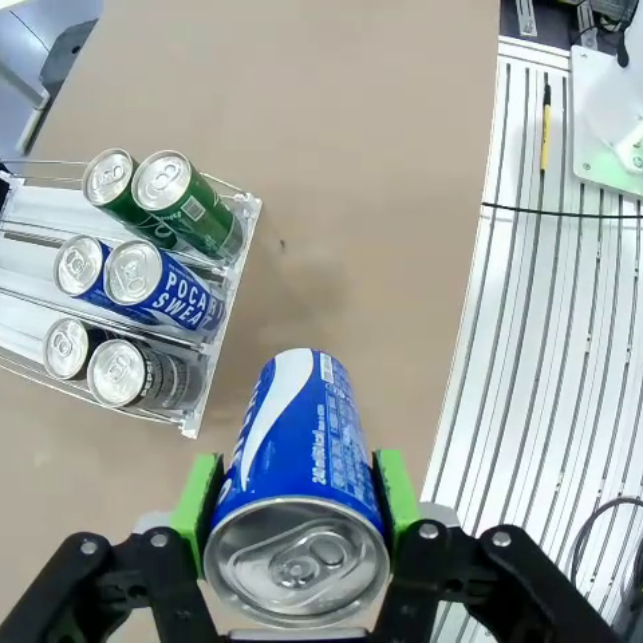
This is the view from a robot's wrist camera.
<question>narrower than 20mm, the green can at (168,188)? (Y/N)</question>
<answer>N.</answer>
<question>Grasp planning: width of the dark can at (129,375) (mm)?</question>
<answer>Around 50mm.</answer>
<question>The green can at (168,188) or the white swoosh: which one is nearer the camera?</question>
<answer>The white swoosh.</answer>
<question>What's the camera's distance to the blue can at (295,555) (mm)?</question>
<answer>Around 113mm.</answer>
